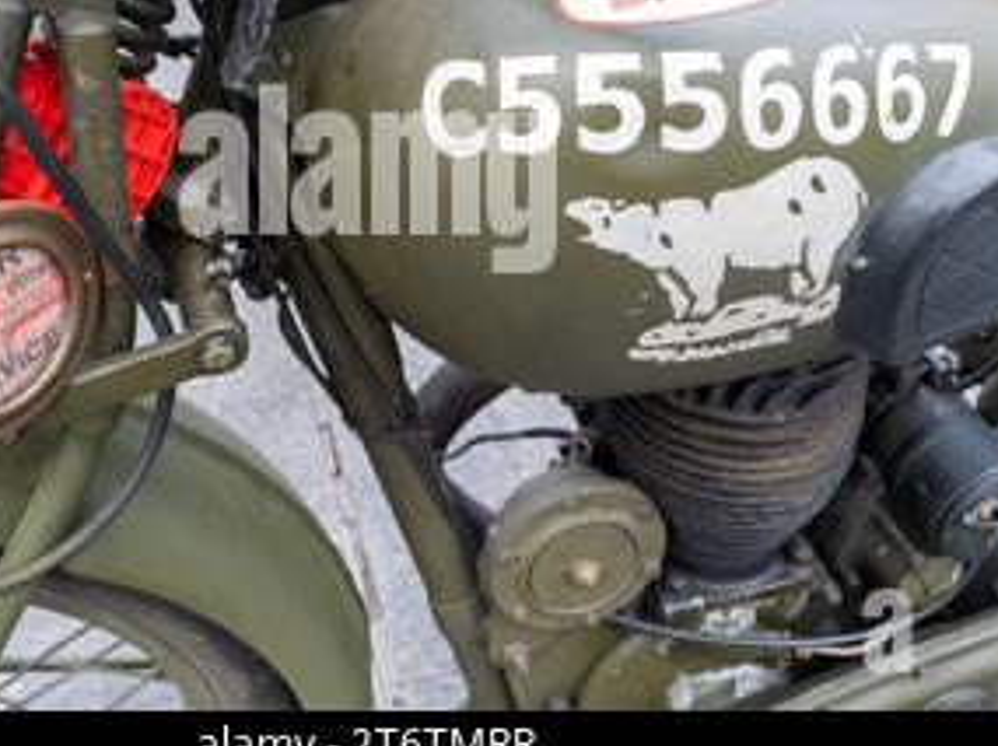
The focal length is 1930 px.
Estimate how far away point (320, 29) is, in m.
0.90
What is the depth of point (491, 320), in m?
0.89
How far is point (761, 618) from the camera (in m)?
1.09
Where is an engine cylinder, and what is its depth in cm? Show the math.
Position in the image: (740, 460)
Endpoints: (649, 492), (863, 418)
Apparent span = sqrt((863 - 649)^2 + (492 - 418)^2) = 226 px
Real span: about 11.7 cm
Depth = focal length * real span / apparent span = 1930 * 11.7 / 226 = 99.9 cm
